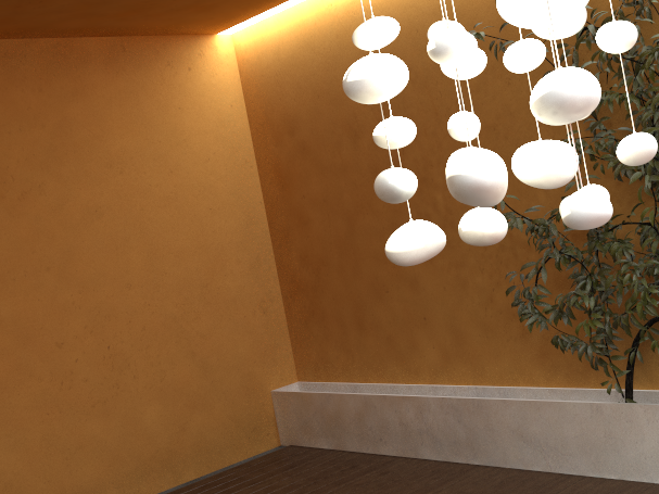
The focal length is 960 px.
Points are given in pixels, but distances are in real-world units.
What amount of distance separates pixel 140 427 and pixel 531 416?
2.62 metres

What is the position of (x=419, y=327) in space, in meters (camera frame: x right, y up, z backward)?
(0.57, -0.51, -6.06)

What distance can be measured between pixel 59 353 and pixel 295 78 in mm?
2352

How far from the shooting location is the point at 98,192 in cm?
633

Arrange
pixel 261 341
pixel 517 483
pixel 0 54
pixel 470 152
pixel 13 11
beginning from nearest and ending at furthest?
1. pixel 470 152
2. pixel 517 483
3. pixel 13 11
4. pixel 0 54
5. pixel 261 341

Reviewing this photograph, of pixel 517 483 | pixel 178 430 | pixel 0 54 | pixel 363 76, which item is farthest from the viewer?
pixel 178 430

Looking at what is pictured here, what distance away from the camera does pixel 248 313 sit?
6.95m

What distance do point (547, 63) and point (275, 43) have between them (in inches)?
92.7

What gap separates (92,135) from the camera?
633 cm

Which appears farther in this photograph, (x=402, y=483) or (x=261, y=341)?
(x=261, y=341)

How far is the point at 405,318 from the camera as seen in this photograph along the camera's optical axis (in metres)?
6.15

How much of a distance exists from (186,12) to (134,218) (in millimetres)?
1391

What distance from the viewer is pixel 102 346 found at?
6256 millimetres

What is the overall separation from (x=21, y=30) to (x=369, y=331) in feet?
9.42

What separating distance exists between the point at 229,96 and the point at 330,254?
1412 mm

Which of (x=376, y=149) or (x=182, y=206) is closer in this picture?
(x=376, y=149)

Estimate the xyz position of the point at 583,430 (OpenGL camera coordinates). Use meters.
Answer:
(1.30, -0.94, -4.88)

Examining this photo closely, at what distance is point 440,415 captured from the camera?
5686 mm

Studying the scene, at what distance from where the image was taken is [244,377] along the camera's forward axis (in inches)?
271

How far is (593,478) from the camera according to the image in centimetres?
486

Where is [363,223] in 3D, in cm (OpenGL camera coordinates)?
(22, 16, -631)

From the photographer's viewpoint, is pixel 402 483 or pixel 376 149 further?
pixel 376 149

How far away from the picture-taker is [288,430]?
6.93 meters
